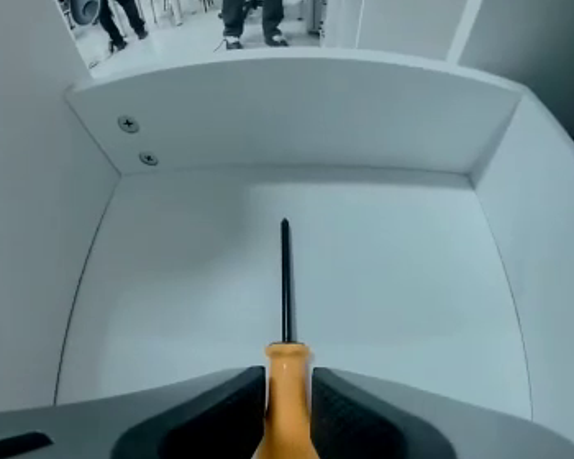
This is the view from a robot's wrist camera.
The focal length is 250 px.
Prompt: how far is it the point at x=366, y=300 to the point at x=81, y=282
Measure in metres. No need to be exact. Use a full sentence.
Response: The point at x=366, y=300 and the point at x=81, y=282 are 0.20 metres apart.

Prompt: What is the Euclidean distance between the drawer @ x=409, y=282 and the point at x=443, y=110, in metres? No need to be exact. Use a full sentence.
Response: The Euclidean distance from the drawer @ x=409, y=282 to the point at x=443, y=110 measures 0.11 metres.

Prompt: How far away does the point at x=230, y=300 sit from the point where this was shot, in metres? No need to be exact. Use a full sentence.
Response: The estimated depth of the point at x=230, y=300 from the camera is 0.14 metres.

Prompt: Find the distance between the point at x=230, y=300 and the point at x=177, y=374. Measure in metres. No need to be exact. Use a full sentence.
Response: The distance of the point at x=230, y=300 from the point at x=177, y=374 is about 0.05 metres.

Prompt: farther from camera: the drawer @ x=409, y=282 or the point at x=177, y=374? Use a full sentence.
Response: From the camera's viewpoint, the farther of the drawer @ x=409, y=282 and the point at x=177, y=374 is the drawer @ x=409, y=282.

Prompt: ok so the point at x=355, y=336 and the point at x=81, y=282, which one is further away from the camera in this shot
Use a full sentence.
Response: Between the point at x=81, y=282 and the point at x=355, y=336, the one that lies farther from the camera is the point at x=81, y=282.

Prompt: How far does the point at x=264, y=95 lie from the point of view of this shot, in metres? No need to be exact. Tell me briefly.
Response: The scene depth at the point at x=264, y=95 is 0.13 metres.

